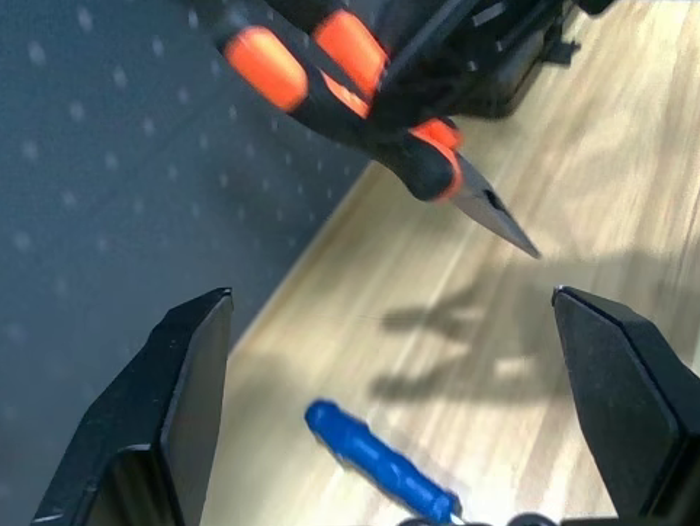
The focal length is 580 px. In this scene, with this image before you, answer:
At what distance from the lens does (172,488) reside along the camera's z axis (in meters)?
0.083

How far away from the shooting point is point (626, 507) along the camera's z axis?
0.303 ft

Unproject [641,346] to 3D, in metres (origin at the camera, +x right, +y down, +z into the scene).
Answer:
(0.050, 0.014, 0.096)

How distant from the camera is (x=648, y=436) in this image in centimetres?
8.7

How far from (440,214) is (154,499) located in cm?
33.2

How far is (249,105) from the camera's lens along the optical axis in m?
0.326

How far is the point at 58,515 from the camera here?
0.068 m

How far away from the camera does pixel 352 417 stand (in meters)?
0.297

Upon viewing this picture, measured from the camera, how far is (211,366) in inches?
4.23

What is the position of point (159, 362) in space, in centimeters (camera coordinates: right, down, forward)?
(-3.1, 1.6, 9.4)

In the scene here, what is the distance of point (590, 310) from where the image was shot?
112 millimetres

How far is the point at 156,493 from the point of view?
0.270ft

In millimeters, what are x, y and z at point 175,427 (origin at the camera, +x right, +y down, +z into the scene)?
(-26, 24, 84)
